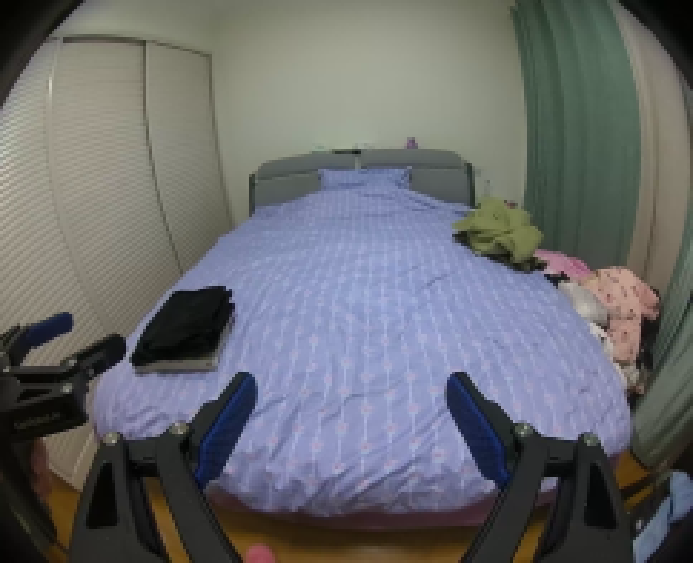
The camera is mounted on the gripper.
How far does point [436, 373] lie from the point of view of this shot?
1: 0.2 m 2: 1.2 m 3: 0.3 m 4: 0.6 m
4: 0.6 m
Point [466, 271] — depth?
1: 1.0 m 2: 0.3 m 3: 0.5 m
1: 1.0 m
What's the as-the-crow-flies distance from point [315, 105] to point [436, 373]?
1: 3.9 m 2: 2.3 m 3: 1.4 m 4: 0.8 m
2: 2.3 m
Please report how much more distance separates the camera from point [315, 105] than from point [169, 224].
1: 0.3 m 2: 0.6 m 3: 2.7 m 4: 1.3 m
1: 0.3 m
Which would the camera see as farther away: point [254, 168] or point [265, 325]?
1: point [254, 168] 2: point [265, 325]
1: point [254, 168]
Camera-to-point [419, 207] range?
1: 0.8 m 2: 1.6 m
2: 1.6 m
